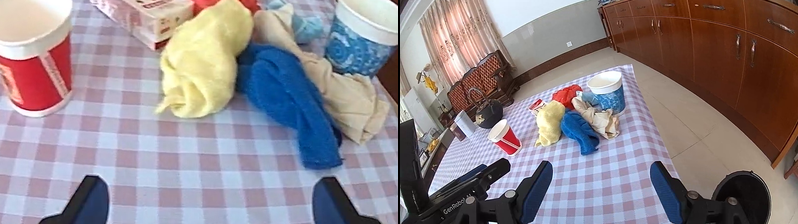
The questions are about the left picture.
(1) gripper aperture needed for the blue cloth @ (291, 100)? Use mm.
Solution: 42mm
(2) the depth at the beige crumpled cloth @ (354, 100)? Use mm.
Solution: 283mm
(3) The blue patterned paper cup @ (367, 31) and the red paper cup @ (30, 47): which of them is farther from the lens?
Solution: The blue patterned paper cup
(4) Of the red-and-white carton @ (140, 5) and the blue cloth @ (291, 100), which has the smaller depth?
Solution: The blue cloth
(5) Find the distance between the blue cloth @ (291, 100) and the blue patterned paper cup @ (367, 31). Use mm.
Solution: 92mm
